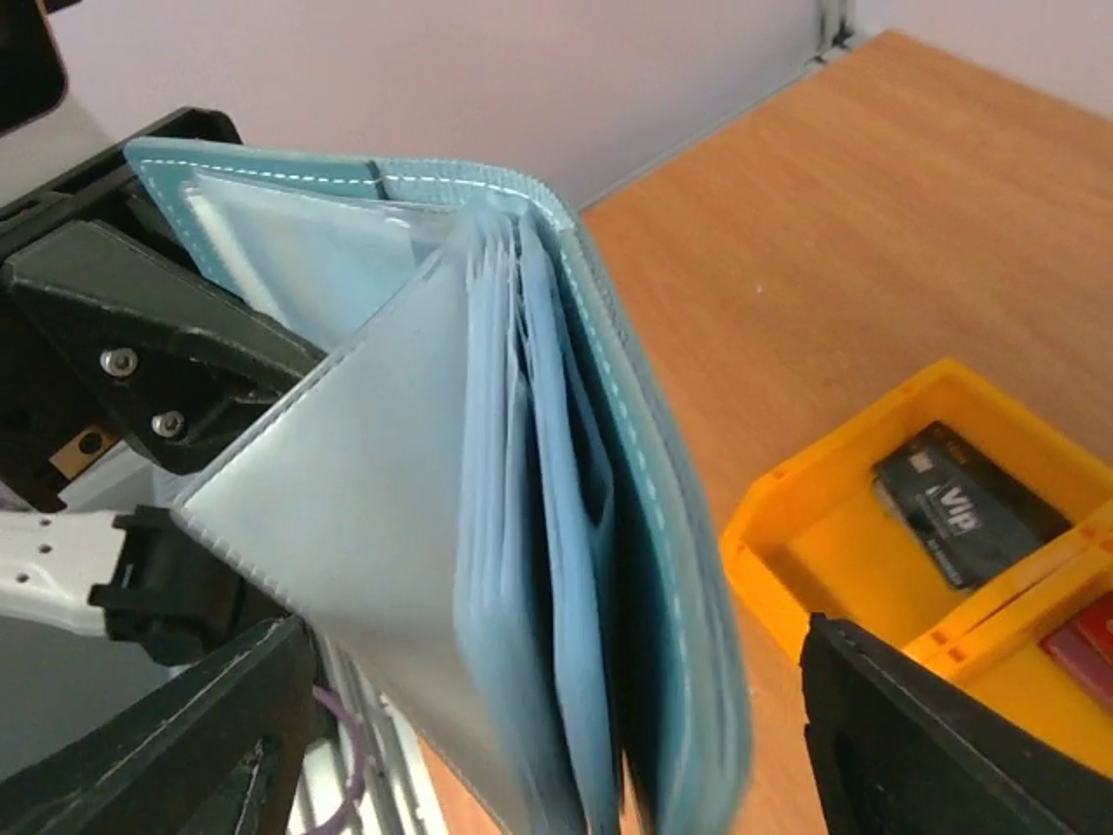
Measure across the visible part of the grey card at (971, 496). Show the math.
Physical span ≈ 6.4 cm
Edges: (919, 539), (1003, 471)
Span in the image = √((1003 − 919)² + (539 − 471)²) = 108 px
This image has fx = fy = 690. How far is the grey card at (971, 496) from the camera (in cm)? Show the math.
Depth = focal length × physical span / span in the image = 690 × 6.4 / 108 = 40.9 cm
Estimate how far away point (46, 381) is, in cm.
16.0
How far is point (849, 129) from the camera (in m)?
0.631
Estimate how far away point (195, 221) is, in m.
0.134
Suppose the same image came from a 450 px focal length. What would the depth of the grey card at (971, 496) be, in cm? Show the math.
Depth = focal length × physical span / span in the image = 450 × 6.4 / 108 = 26.7 cm
